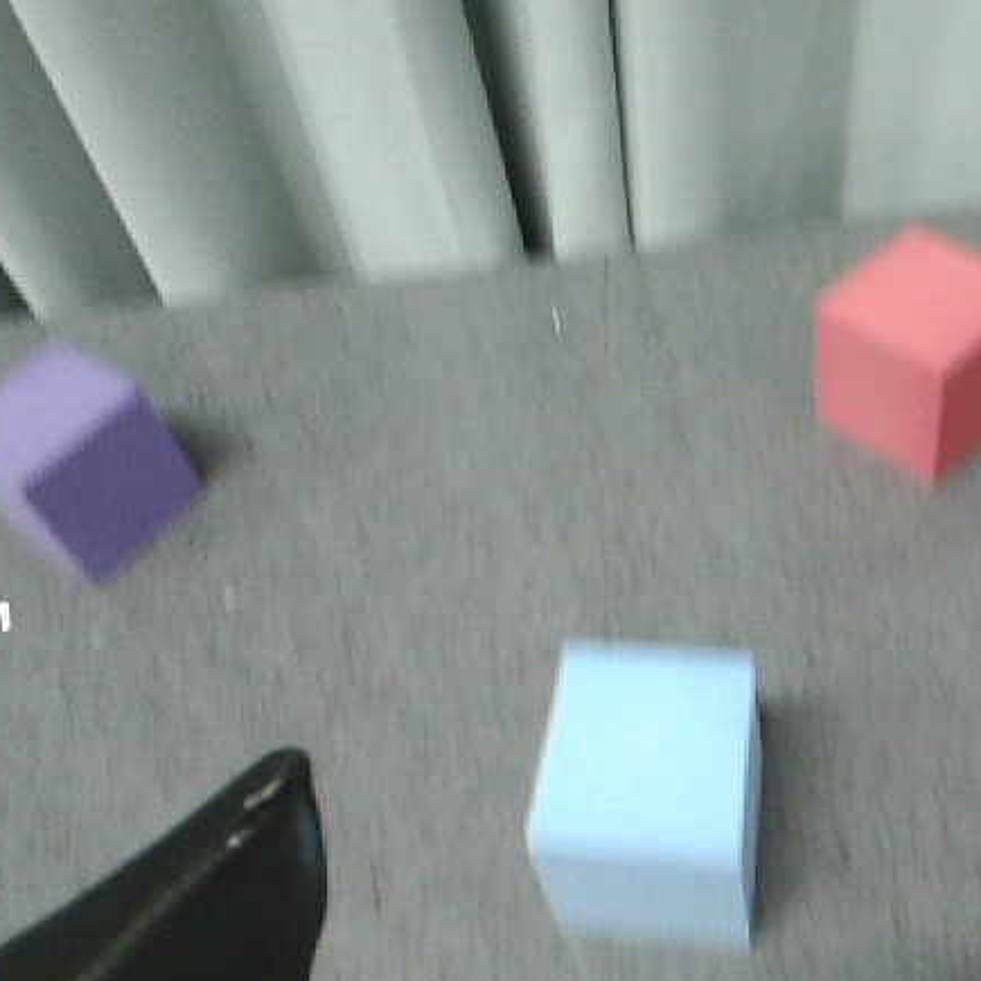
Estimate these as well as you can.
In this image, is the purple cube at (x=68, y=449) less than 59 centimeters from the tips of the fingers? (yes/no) Yes
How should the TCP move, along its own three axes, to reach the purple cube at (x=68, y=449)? Left by 22.9 centimeters, down by 5.7 centimeters, forward by 31.2 centimeters
